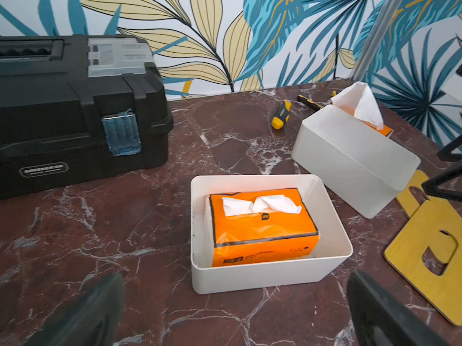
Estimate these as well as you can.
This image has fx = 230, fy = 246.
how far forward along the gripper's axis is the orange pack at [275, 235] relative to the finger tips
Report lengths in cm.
17 centimeters
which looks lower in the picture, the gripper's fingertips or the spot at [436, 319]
the spot at [436, 319]
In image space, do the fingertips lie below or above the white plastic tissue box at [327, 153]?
below
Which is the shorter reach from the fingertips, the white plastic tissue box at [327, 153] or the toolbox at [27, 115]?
the toolbox
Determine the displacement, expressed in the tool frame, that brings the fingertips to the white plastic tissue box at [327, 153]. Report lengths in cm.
right 18 centimeters, down 13 centimeters, forward 35 centimeters
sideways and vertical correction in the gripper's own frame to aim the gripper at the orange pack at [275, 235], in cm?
right 6 centimeters, down 16 centimeters
